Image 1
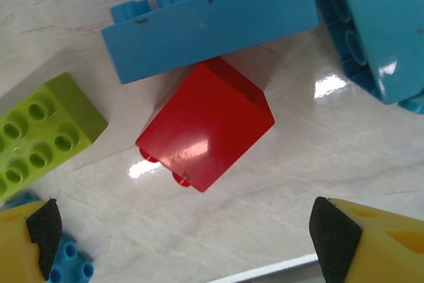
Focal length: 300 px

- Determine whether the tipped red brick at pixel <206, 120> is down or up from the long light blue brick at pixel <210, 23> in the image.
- down
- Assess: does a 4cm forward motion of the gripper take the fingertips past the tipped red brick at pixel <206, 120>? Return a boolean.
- true
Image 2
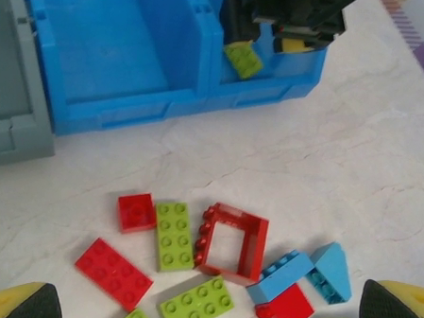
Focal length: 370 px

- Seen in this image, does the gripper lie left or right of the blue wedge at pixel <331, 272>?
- left
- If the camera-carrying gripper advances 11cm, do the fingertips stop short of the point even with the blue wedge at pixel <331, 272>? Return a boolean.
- true
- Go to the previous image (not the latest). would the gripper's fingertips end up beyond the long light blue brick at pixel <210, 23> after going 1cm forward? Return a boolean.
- false
